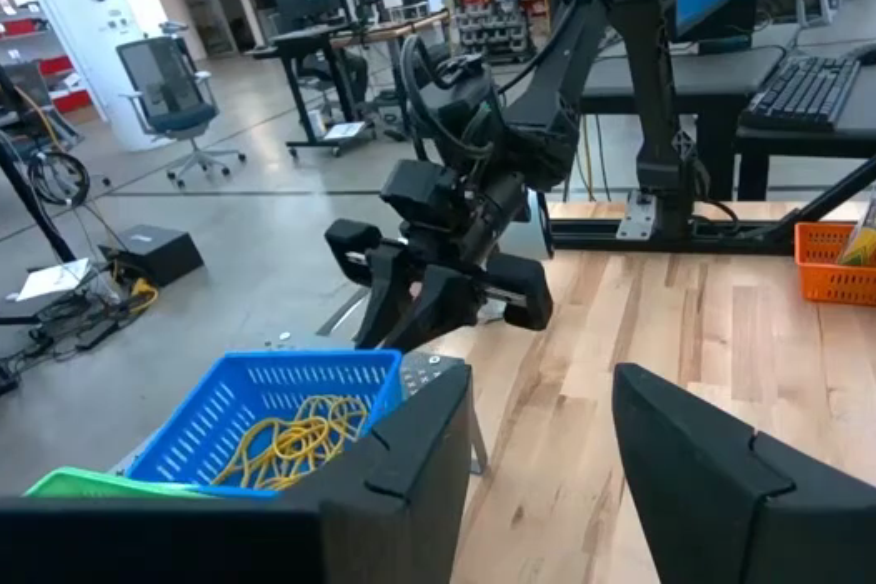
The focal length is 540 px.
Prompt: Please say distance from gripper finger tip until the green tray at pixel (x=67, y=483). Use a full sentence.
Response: Right now, the green tray at pixel (x=67, y=483) is 36.6 centimeters from the gripper tips.

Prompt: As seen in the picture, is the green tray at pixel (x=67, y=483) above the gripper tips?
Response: No.

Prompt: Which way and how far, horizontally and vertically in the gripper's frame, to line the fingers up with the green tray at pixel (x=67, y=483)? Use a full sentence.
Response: Aligning the claw with the green tray at pixel (x=67, y=483) in the tool frame takes 27.5 centimeters to the left and 16.9 centimeters down.

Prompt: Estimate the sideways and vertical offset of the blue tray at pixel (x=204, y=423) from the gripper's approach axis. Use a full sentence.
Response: The in-plane displacement from the gripper axis to the blue tray at pixel (x=204, y=423) amounts to 22.8 centimeters to the left and 17.4 centimeters down.

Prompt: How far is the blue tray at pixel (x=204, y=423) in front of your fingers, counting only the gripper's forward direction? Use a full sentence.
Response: The gripper's remaining advance to be level with the blue tray at pixel (x=204, y=423) is 24.3 centimeters.

